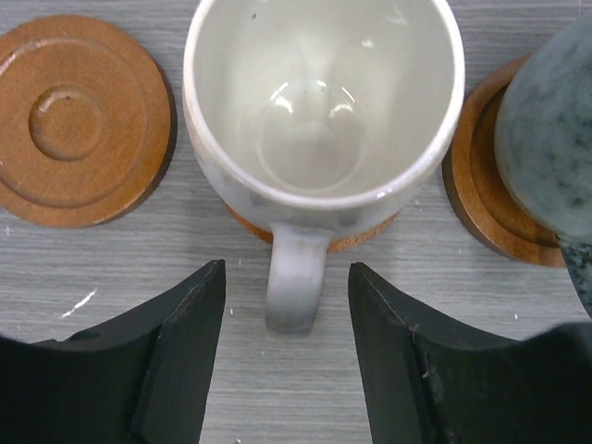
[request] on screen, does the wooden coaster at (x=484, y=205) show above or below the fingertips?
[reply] above
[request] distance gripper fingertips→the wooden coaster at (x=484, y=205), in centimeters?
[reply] 10.8
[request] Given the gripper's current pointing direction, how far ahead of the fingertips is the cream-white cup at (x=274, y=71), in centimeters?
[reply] 5.5
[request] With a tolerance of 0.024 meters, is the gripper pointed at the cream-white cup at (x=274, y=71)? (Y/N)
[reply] N
